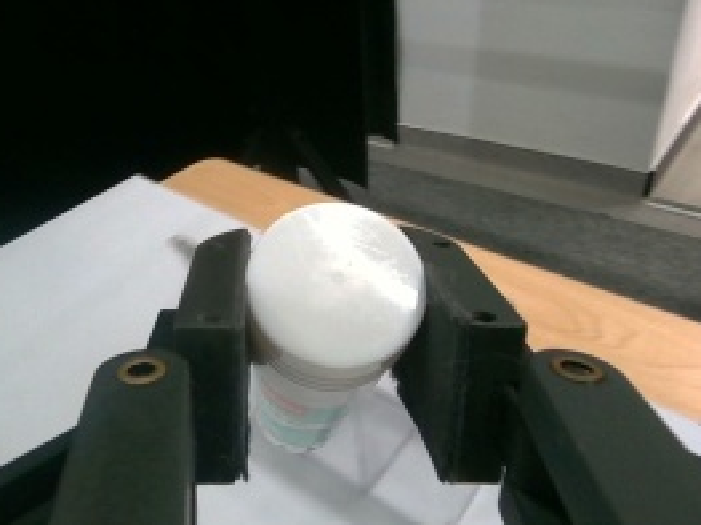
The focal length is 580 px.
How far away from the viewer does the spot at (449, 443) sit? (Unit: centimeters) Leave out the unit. 8.1
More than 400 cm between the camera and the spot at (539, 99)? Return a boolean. False
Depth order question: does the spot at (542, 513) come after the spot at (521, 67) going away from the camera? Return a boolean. False
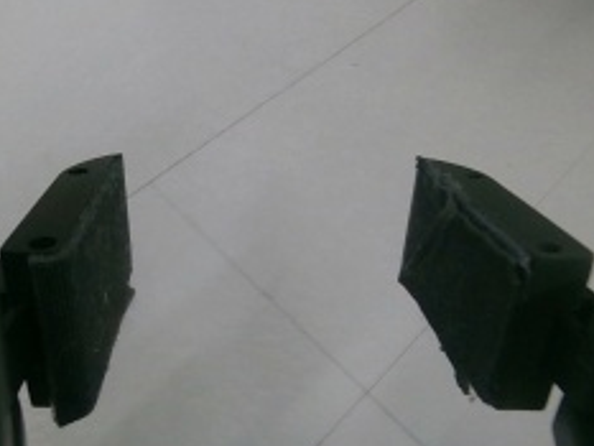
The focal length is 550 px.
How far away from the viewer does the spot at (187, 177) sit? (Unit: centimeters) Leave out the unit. 17.6
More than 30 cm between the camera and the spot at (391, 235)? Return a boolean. False
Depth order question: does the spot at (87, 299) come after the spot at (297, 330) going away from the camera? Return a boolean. False
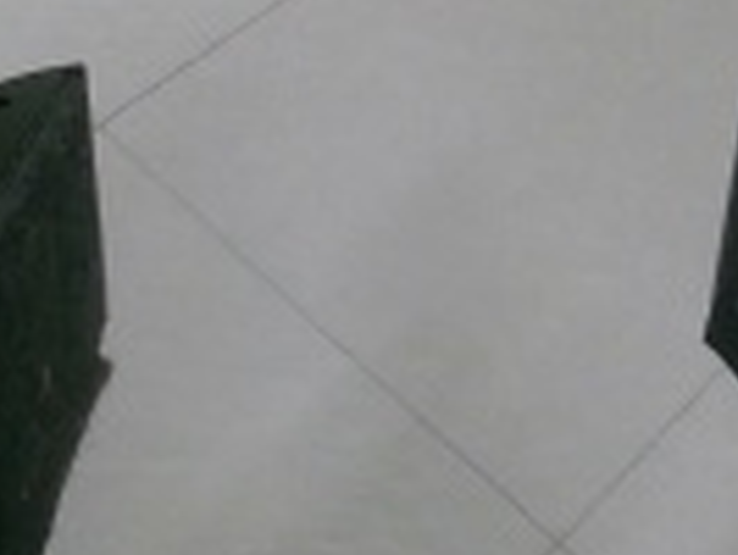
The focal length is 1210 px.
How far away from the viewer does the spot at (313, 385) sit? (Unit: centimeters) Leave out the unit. 16.1
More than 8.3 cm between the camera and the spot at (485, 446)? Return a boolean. True
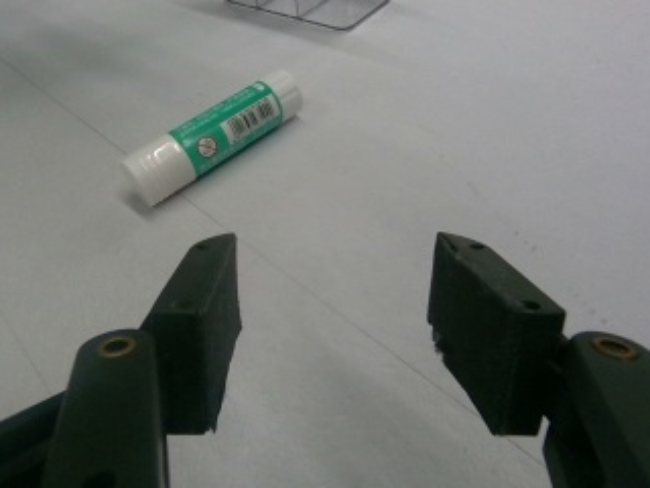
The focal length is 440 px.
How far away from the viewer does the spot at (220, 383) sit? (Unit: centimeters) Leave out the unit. 8.6
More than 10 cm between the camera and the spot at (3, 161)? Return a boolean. True
